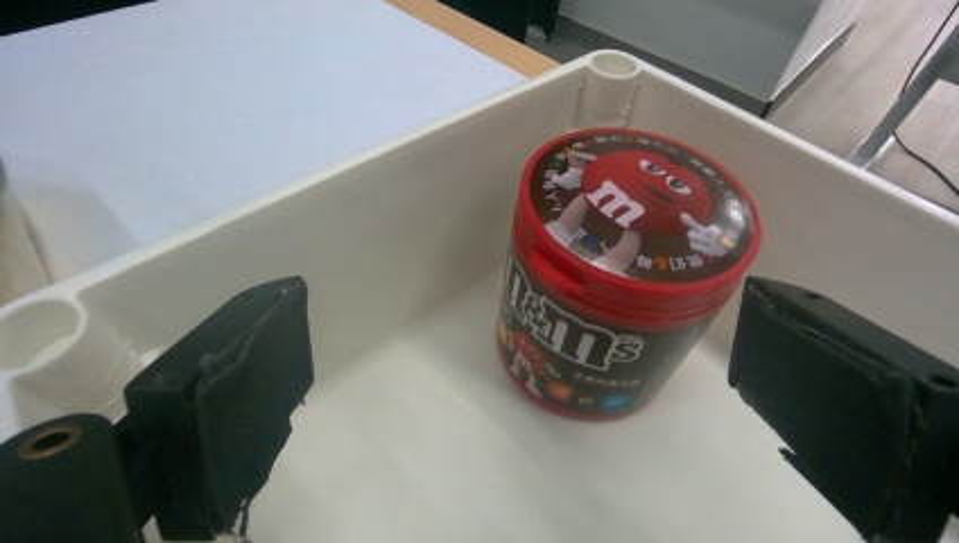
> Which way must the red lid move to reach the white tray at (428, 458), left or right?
left
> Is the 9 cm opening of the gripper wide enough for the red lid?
Yes.
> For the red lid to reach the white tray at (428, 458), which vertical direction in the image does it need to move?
down
